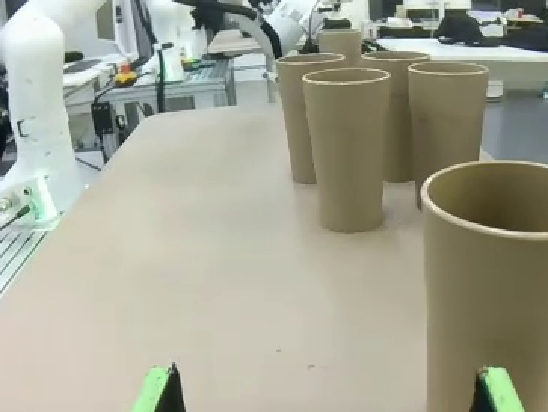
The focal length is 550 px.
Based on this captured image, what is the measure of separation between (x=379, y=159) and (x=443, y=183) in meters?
0.289

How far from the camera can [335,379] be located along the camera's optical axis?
35.8 centimetres

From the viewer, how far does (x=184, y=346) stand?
404 millimetres

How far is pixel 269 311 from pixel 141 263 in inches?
6.45

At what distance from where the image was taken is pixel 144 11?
96.35 inches

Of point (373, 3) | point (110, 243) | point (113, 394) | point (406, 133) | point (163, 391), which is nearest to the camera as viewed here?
point (163, 391)

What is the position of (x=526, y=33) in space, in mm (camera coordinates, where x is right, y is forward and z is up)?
(1038, 2010, 722)

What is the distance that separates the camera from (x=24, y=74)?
89.4cm

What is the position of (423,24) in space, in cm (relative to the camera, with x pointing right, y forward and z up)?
(155.4, 533.9, 190.8)

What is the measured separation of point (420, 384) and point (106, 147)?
7.938 ft

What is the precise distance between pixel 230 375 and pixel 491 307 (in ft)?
0.719

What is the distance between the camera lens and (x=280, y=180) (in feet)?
2.403

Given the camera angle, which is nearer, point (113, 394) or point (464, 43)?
point (113, 394)

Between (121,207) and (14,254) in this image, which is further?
(14,254)

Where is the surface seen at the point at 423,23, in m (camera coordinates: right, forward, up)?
(1.564, 5.372, 1.937)

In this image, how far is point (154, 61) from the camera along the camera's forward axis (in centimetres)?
244.0

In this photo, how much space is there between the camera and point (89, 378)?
37.4cm

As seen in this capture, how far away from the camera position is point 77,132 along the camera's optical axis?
2.644 meters

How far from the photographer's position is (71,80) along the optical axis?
2505mm

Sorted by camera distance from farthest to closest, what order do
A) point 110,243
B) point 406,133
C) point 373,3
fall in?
point 373,3 > point 406,133 > point 110,243

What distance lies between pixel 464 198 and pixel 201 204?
1.468 feet

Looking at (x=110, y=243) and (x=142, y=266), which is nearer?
(x=142, y=266)

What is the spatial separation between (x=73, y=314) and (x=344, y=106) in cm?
31.5
